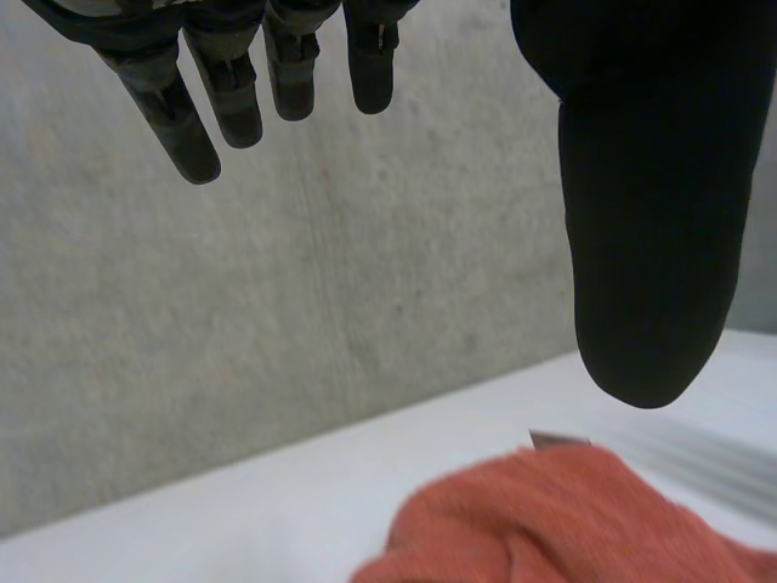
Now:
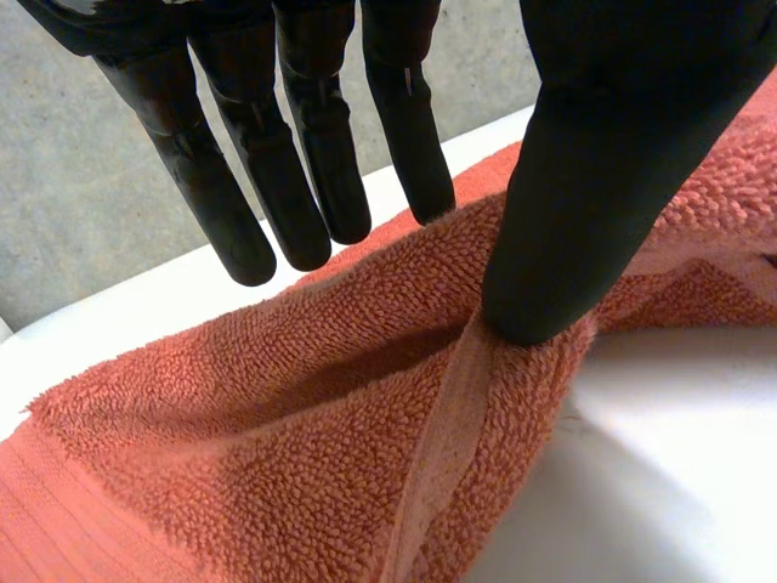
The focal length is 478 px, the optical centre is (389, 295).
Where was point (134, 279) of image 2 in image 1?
[34, 536]
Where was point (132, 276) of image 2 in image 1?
[34, 528]
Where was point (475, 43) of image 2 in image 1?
[421, 334]
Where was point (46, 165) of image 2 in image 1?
out of view
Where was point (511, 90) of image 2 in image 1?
[448, 374]
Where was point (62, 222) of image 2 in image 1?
out of view
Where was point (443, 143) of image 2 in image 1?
[383, 417]
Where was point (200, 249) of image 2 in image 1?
[122, 506]
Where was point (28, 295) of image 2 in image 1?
out of view
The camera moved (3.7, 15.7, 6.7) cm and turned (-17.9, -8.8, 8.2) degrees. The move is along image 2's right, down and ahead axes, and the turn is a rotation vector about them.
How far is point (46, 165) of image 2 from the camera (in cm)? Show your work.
Match in image 1: out of view, so can't triangulate
Depth ≈ 55.3 cm
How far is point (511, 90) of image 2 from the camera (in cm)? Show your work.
Match in image 1: (448, 374)
Lens distortion: small
With the camera's turn undone = (448, 374) rotated by (17.9, 8.8, -8.2) degrees = (525, 209)
Parallax in y = 209 - 90 = 119 px
Pixels from centre = 209 - 295 = -86 px
Depth = (focal length · move down - pixels from centre · move ahead) / parallax = (478 · 15.7 - (-86) · 6.7) / 119 = (7504.6 - (-576.2)) / 119 = 8080.8 / 119 = 67.9 cm
